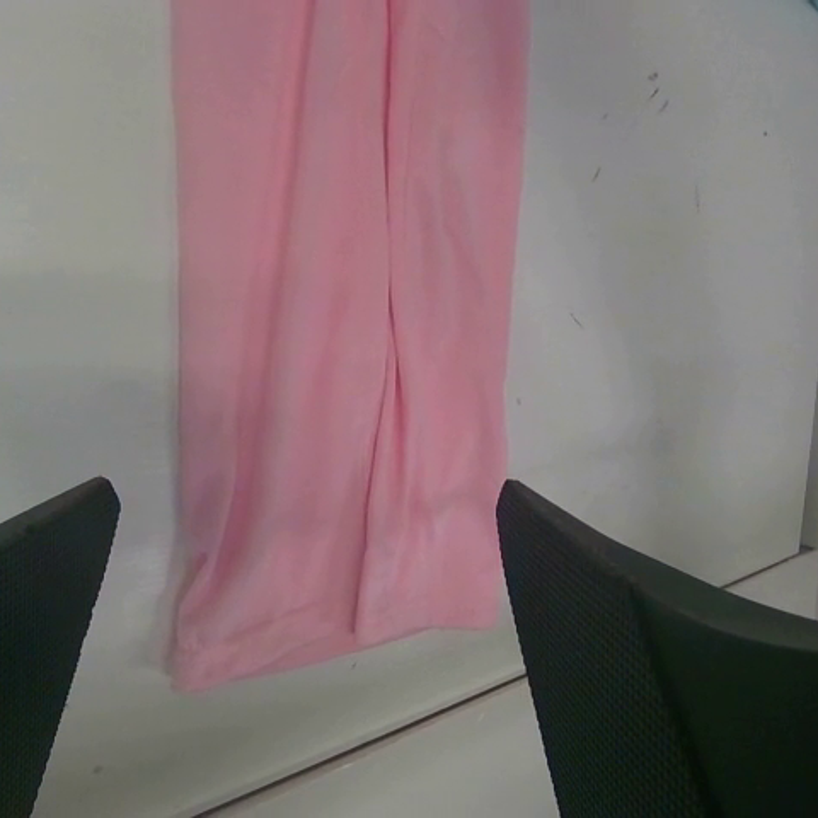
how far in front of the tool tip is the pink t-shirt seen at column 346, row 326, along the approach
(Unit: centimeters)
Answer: Roughly 17.2 centimeters
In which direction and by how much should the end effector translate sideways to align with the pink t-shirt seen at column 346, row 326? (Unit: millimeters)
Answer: Right by 14 millimeters
